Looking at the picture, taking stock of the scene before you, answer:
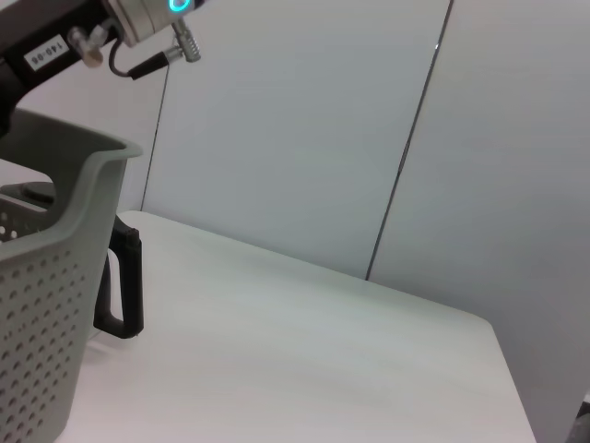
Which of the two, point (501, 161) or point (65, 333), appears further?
point (501, 161)

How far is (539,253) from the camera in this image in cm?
82.4

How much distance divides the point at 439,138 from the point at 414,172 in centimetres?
5.9

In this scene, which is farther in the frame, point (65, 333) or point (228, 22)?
point (228, 22)

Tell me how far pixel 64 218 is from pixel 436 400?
0.41 m

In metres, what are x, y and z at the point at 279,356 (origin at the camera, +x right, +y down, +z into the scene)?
(-0.009, 0.128, 0.547)

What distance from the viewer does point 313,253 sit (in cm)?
88.7

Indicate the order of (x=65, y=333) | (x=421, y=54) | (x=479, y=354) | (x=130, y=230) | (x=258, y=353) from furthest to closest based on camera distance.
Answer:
(x=421, y=54) → (x=479, y=354) → (x=258, y=353) → (x=130, y=230) → (x=65, y=333)

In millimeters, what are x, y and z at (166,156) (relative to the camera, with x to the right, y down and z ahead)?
(-198, -110, 907)

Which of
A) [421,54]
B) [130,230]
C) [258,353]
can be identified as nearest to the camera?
[130,230]

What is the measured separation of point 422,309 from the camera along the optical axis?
795mm

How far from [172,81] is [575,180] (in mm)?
613

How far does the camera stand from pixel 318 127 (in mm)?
853

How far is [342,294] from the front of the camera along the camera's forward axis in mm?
766

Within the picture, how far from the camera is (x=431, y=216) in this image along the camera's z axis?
0.84m

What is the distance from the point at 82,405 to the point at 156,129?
580mm

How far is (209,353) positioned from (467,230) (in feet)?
1.56

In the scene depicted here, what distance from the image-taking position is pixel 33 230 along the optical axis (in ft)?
1.25

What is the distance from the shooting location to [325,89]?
0.84m

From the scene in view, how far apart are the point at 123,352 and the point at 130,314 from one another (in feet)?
0.14

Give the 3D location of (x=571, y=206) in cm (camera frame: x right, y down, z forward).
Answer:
(40.0, -2.6, 80.6)

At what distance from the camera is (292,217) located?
884mm

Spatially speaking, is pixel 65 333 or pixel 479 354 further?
pixel 479 354
